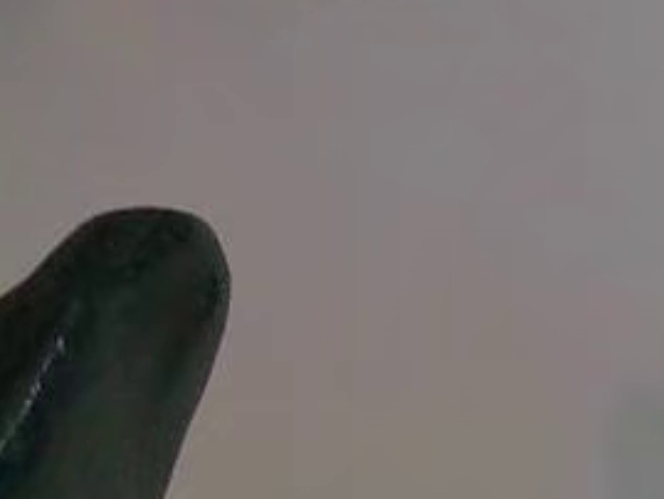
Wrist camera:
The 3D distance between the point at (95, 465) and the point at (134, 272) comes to 1.6 cm.
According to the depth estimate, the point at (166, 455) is 9.6 cm from the camera.
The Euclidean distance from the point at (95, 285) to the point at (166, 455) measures 2.3 cm.
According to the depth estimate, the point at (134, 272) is 8.5 cm from the camera.
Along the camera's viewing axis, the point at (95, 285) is 8.1 cm out.
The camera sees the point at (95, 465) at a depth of 7.6 cm.
